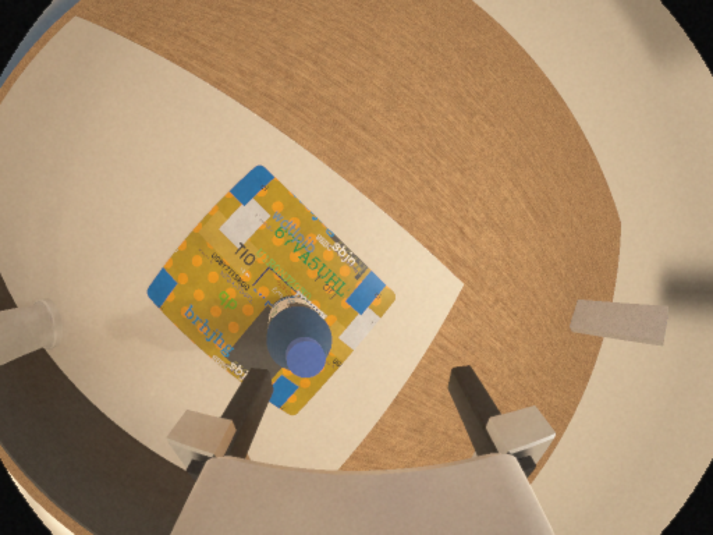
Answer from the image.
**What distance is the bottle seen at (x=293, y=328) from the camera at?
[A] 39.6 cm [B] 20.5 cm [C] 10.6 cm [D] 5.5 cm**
[B] 20.5 cm

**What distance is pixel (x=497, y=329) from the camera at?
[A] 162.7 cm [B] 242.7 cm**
[A] 162.7 cm

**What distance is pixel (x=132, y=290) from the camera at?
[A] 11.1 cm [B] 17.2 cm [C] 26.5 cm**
[C] 26.5 cm

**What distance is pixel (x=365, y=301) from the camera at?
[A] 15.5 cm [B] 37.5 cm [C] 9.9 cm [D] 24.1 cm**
[B] 37.5 cm

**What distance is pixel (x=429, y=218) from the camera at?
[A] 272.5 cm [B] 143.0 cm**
[B] 143.0 cm

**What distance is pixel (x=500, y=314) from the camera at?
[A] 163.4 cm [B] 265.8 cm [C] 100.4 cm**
[A] 163.4 cm

